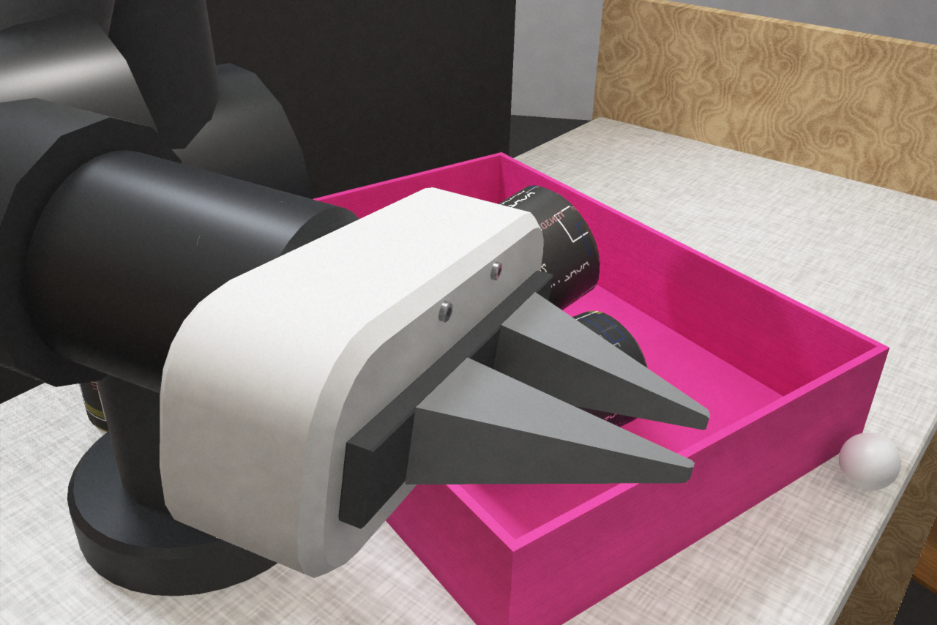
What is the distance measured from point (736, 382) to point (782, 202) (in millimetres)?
357

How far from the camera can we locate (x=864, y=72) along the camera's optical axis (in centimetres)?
93.0

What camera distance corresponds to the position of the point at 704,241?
33.16 inches

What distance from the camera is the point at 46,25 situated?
0.273 meters

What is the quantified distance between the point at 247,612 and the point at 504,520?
0.496 feet

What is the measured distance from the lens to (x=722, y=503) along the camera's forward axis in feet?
1.663

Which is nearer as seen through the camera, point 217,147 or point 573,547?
point 217,147

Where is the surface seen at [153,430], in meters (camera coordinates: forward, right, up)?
(0.443, -0.159, -0.059)

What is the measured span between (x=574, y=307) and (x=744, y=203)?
29.9 centimetres

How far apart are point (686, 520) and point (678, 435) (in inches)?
4.11

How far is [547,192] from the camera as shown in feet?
1.909

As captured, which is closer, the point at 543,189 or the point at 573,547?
the point at 573,547

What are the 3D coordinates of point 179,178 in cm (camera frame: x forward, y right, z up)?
(23.7, -7.8, 3.6)

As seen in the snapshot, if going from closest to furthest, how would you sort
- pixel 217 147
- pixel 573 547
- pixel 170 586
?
pixel 217 147, pixel 573 547, pixel 170 586

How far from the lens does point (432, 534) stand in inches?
18.45

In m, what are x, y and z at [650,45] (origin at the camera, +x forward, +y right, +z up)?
(1.068, 0.221, 0.324)

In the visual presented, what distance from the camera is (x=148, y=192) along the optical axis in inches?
9.10

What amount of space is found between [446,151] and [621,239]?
0.506 meters

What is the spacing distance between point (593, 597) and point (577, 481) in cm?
29.4

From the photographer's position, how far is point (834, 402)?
1.765 ft

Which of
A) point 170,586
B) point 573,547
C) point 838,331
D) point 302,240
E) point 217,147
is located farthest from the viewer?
point 838,331

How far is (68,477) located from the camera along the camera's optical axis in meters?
0.545
